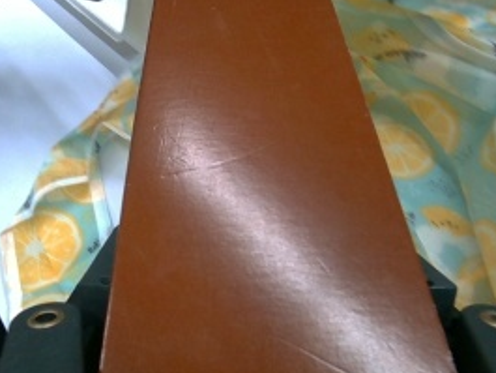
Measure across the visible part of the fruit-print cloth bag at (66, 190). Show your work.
Actual span: about 4.5 cm
Edge pixels: (39, 174), (109, 215)
Span in pixels = sqrt((109 - 39)^2 + (215 - 174)^2) = 81 px
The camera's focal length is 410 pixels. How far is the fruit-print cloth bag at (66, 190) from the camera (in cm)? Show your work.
Depth = focal length * actual span / span in pixels = 410 * 4.5 / 81 = 22.8 cm
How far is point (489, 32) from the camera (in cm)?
21.7
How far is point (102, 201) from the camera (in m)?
0.240
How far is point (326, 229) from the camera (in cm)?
7.8
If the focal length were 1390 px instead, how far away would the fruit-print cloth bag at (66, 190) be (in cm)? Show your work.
Depth = focal length * actual span / span in pixels = 1390 * 4.5 / 81 = 77.2 cm
